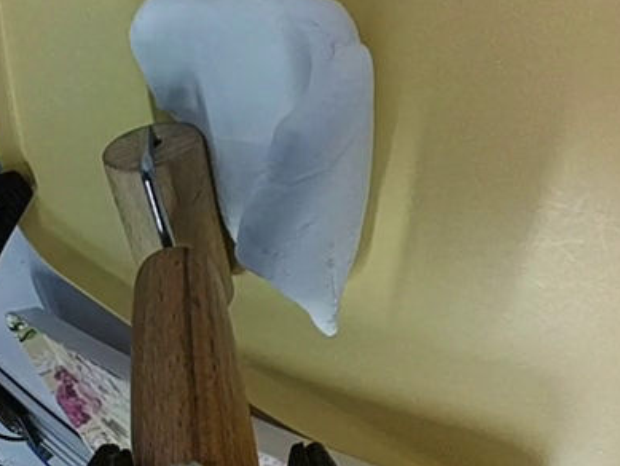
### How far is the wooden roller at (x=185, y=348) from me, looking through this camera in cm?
It's roughly 10.9 cm from the lens.

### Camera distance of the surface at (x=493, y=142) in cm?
It's about 11.9 cm away.

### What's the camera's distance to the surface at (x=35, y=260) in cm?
Maybe 28.9 cm.

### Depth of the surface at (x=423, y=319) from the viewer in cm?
15.8 cm, roughly.

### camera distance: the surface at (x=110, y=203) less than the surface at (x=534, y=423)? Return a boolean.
False

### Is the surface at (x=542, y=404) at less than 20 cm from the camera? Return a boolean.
True

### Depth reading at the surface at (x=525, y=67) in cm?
About 10.6 cm.

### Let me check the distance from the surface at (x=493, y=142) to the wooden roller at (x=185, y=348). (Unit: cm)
~8.0 cm

